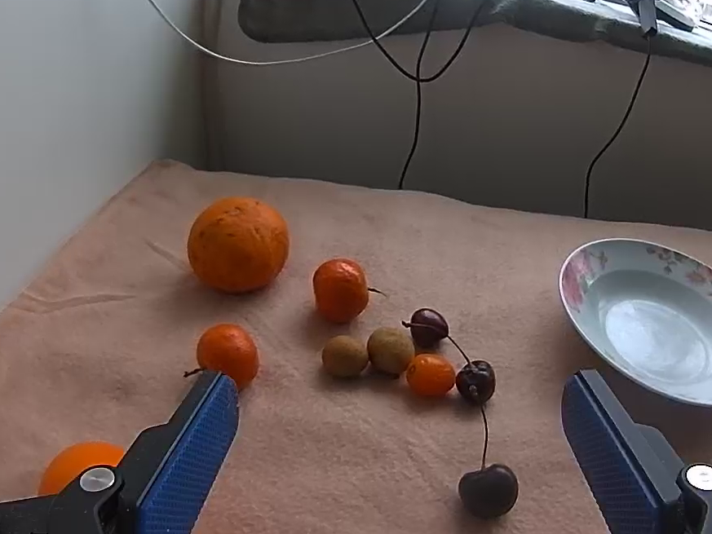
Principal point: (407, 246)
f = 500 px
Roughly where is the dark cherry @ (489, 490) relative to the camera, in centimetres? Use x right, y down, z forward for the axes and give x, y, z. (4.1, 11.4, 20.9)
